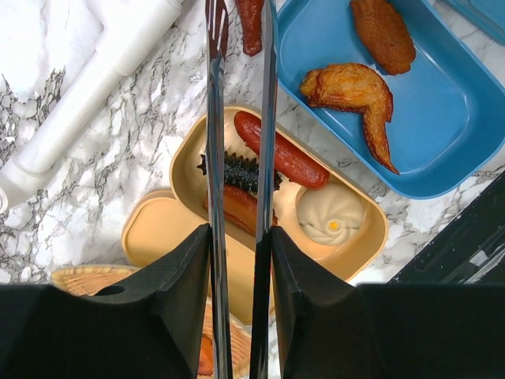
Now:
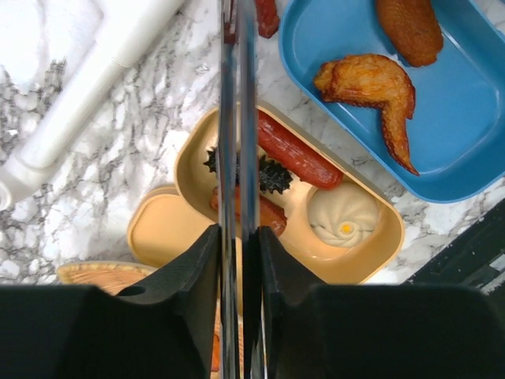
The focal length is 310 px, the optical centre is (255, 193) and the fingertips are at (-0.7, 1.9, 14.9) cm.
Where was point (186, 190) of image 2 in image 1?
[181, 193]
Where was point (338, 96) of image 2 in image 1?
[323, 101]
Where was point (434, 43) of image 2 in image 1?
[407, 53]
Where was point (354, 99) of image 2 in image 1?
[337, 104]
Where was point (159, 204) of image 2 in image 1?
[154, 208]
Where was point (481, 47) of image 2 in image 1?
[449, 57]
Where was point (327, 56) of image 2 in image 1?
[311, 65]
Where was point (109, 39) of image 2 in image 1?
[109, 48]
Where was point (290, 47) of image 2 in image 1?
[278, 57]
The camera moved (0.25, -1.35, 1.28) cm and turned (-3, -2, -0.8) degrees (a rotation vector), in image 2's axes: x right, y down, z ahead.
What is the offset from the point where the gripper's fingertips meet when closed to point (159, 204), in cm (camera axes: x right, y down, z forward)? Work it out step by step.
In image 1: (154, 208)
Lens distortion: small
Without the rotation = (154, 208) rotated by (3, 2, 0.8) degrees = (166, 190)
Parallax in y = 190 - 204 = -14 px
Pixels from centre = 190 - 193 = -3 px
Depth = (focal length * move down - pixels from centre * move ahead) / parallax = (310 * (-1.35) - (-3) * 1.28) / (-14) = (-418.5 - (-3.84)) / (-14) = -414.66 / (-14) = 29.6 cm
Right of the camera = (x - centre x) * depth / focal length = (159 - 255) * 29.6 / 310 = -9.2 cm
Down from the camera = (y - centre y) * depth / focal length = (204 - 193) * 29.6 / 310 = 1.1 cm
From the fingertips = (right, down, depth) - fingertips = (-9.2, 1.1, 29.6) - (-0.7, 1.9, 14.9) = (-8.5, -0.8, 14.7) cm
Would closing now pinch that exact spot? no
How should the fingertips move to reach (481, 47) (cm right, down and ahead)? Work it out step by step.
In image 1: (449, 57)
Lens distortion: small
Without the rotation = (449, 57) rotated by (3, 2, 0.8) degrees = (472, 37)
Parallax in y = 37 - 47 = -10 px
Pixels from centre = 37 - 193 = -156 px
Depth = (focal length * move down - pixels from centre * move ahead) / parallax = (310 * (-1.35) - (-156) * 1.28) / (-10) = (-418.5 - (-199.68)) / (-10) = -218.82 / (-10) = 21.9 cm
Right of the camera: about 16.2 cm
Down from the camera: about -10.4 cm
From the fingertips = (right, down, depth) - fingertips = (16.2, -10.4, 21.9) - (-0.7, 1.9, 14.9) = (16.9, -12.3, 7.0) cm
Would closing now pinch that exact spot? no
